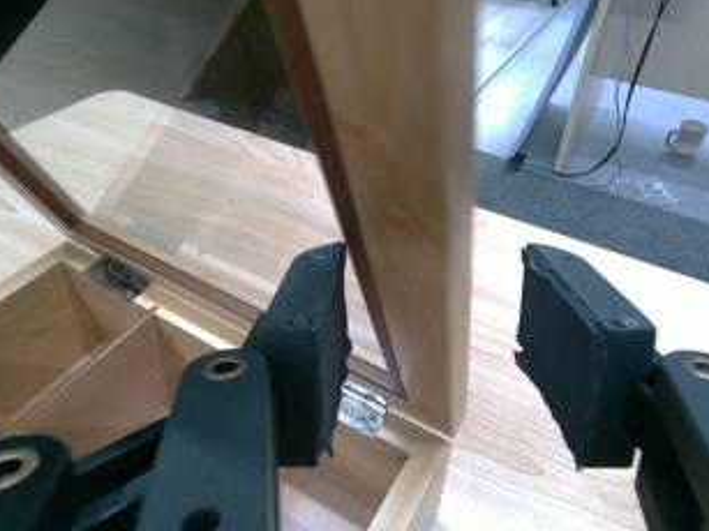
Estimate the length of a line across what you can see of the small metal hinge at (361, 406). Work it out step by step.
True size ≈ 1.6 cm
Edge pixels: (350, 426), (371, 390)
Size in the image = √((371 - 350)² + (426 - 390)²) = 42 px
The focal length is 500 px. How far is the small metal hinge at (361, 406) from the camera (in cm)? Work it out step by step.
Depth = focal length · true size / size in the image = 500 · 1.6 / 42 = 19.0 cm
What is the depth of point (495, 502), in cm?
24.5
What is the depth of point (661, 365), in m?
0.069
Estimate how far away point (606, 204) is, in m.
1.530
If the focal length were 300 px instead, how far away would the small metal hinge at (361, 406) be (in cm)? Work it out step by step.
Depth = focal length · true size / size in the image = 300 · 1.6 / 42 = 11.4 cm
